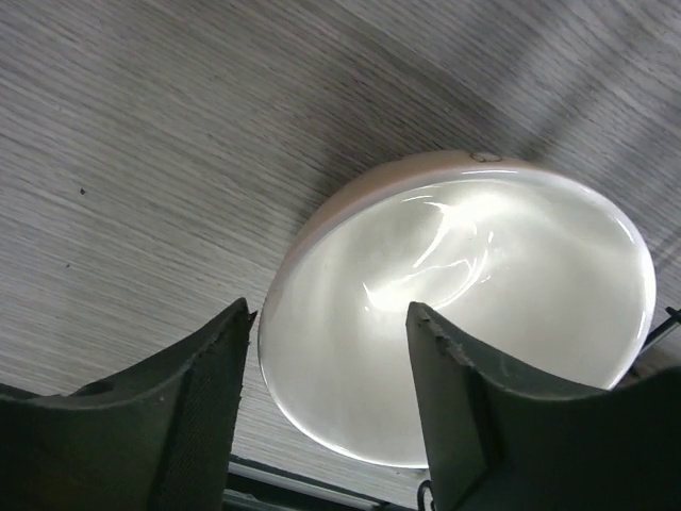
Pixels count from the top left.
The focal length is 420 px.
Input: The surface at 49,167 closer than the surface at 632,361?
Output: Nope.
Input: The surface at 482,492 closer than the surface at 652,136?
Output: Yep.
Input: Estimate, in the real 3D scene, the distance from the surface at 28,98 to the surface at 49,167. Use m. Digits only.
Output: 0.025
Input: Estimate the distance from the camera to the surface at 270,136. Use m. Digits only.
Output: 0.153
Input: Looking at this photo, what's the depth of the surface at 221,72? Use m. Digits only.
Output: 0.141
